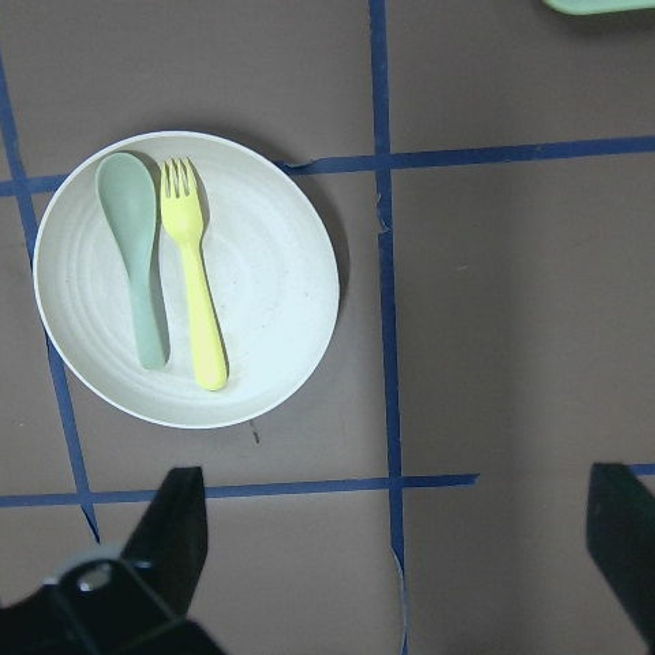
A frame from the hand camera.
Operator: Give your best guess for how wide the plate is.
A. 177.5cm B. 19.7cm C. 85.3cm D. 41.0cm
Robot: B
